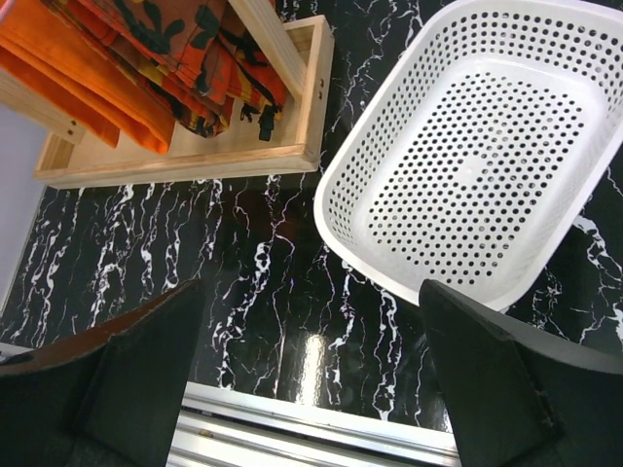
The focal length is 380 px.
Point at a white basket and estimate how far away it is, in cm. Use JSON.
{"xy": [463, 174], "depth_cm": 46.6}
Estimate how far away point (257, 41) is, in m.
0.443
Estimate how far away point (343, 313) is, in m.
0.475
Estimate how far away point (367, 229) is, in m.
0.490
